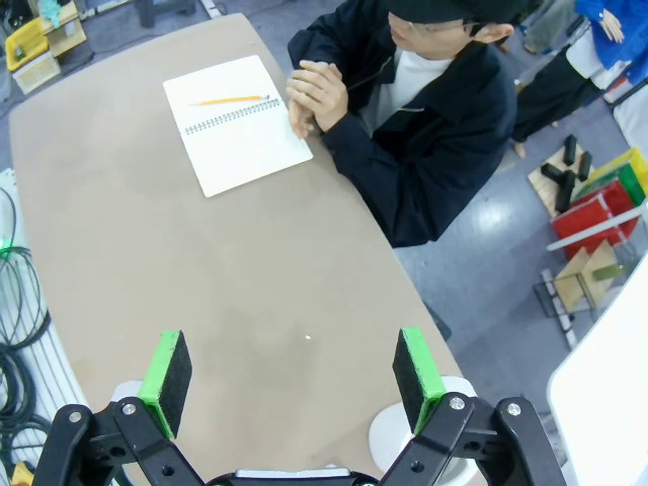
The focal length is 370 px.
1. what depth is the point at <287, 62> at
179.1 cm
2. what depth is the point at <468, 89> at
54.3 cm
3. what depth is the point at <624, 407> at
72.3 cm
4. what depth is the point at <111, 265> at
54.8 cm
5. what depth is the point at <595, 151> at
229.2 cm
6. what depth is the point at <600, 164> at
226.3 cm
